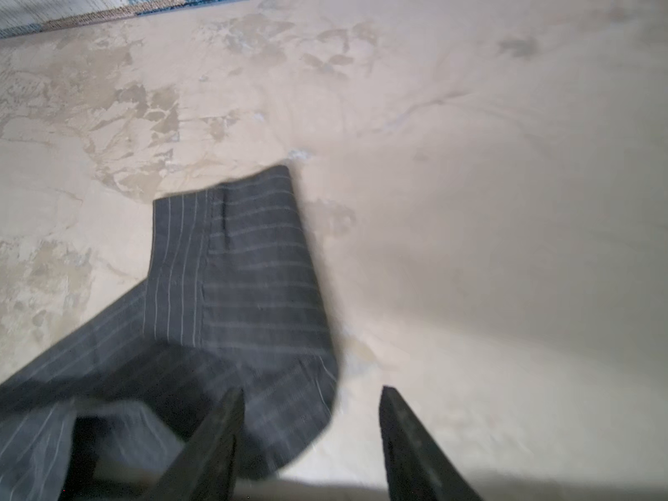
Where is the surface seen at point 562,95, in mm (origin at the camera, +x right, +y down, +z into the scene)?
(141, -90, 186)

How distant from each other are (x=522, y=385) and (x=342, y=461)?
0.106m

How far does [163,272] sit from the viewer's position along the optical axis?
7.92 inches

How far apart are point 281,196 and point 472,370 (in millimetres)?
153

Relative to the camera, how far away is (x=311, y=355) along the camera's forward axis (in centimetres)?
17.0

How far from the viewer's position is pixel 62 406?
0.152 metres

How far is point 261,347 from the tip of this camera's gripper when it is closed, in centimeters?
9.0

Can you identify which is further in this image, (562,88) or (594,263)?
(562,88)

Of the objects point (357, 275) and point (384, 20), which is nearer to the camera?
point (357, 275)

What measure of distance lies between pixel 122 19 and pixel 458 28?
320 millimetres

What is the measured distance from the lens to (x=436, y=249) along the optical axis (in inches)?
7.06

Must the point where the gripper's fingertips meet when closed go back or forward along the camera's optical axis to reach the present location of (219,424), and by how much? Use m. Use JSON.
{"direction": "back", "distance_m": 0.022}

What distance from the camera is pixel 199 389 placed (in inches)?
7.11

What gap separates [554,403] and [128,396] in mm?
258

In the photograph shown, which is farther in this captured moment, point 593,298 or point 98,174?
point 98,174

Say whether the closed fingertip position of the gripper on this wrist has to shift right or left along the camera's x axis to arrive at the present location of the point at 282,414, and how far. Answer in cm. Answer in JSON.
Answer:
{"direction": "left", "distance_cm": 2.3}

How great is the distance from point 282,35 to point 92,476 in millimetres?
335

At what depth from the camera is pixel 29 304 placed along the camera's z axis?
0.218 m

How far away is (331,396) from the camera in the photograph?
0.559ft

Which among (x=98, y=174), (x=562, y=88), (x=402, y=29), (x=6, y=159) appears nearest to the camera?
(x=562, y=88)

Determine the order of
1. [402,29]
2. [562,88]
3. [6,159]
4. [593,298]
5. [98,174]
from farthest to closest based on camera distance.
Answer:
[6,159] > [98,174] > [402,29] > [562,88] > [593,298]

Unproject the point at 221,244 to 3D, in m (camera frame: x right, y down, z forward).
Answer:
(-0.083, -0.004, 0.202)

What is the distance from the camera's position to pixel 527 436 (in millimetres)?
155

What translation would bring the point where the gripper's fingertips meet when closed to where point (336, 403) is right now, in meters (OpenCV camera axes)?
(0.010, 0.037, 0.077)

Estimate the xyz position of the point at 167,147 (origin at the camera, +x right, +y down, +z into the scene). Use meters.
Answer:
(-0.142, -0.082, 0.227)

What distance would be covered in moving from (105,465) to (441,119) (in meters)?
0.312

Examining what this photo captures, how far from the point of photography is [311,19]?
0.228 metres
